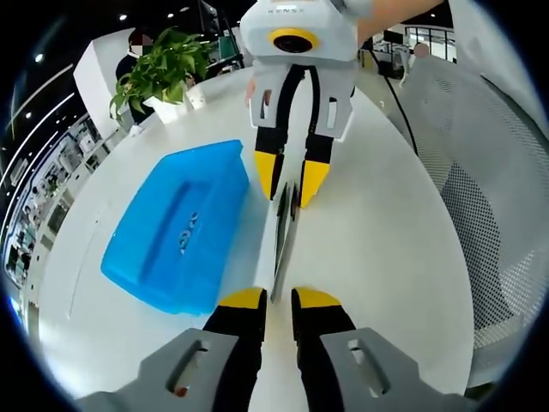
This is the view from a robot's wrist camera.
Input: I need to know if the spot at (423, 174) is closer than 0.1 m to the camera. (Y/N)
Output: N.
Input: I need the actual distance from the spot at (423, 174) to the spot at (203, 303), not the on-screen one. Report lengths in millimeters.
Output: Straight line: 265 mm.
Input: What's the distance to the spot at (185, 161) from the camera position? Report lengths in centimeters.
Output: 19.9 cm.
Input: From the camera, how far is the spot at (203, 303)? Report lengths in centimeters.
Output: Estimated at 10.9 cm.
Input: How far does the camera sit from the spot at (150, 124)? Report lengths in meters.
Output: Depth: 0.650 m.
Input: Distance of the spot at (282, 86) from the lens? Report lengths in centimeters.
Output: 12.3 cm from the camera.
